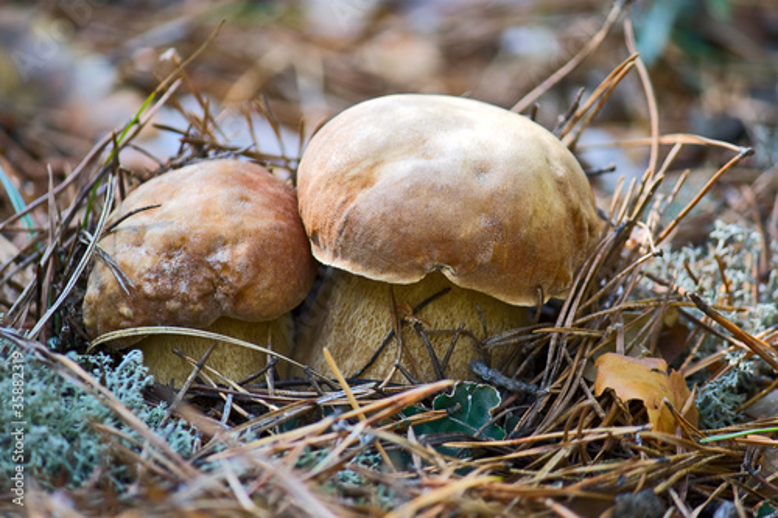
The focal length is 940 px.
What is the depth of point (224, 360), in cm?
26.8
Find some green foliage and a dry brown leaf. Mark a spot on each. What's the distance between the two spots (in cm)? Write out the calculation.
Green foliage: pixel (464, 413), depth ≈ 24.9 cm
Dry brown leaf: pixel (646, 386), depth ≈ 24.7 cm
Gap in the image plane ≈ 4.8 cm
Depth gap = 24.9 - 24.7 = 0.2 cm
Straight-line distance = √(gap in the image plane² + depth gap²) = √(4.8² + 0.2²) = 4.8 cm
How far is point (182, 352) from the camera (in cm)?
26.3
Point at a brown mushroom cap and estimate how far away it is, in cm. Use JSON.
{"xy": [447, 198], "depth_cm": 23.8}
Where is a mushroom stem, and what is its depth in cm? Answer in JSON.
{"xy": [374, 316], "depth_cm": 27.1}
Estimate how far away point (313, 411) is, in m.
0.251
